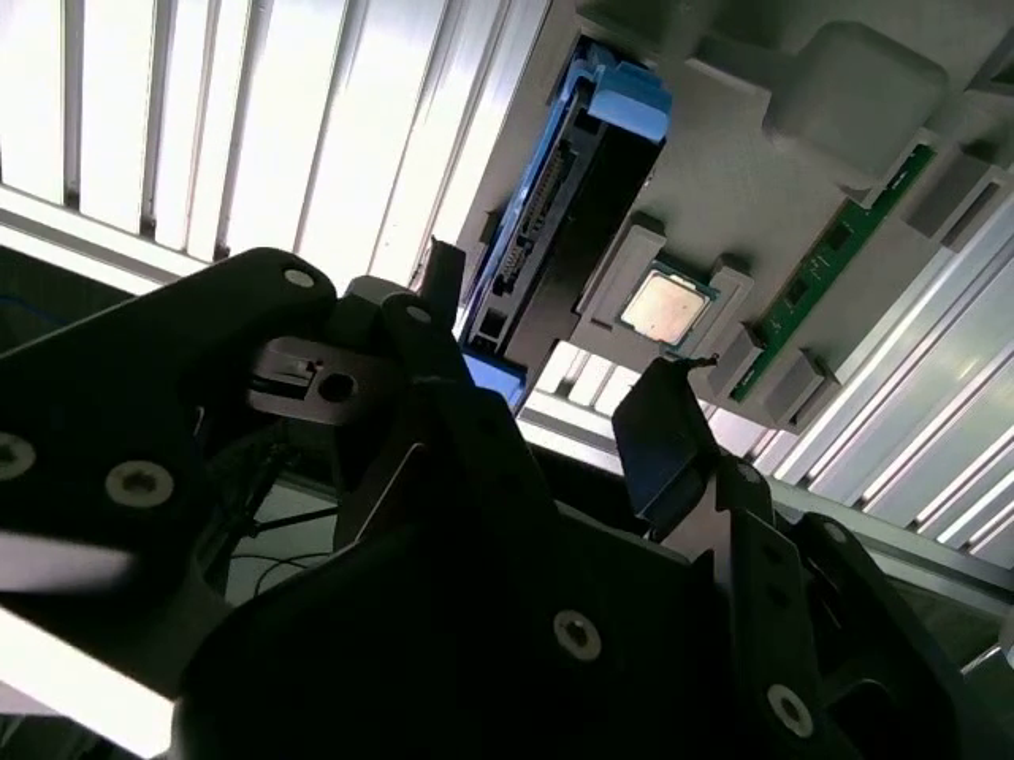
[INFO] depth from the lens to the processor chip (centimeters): 29.9
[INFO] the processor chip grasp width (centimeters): 3.2
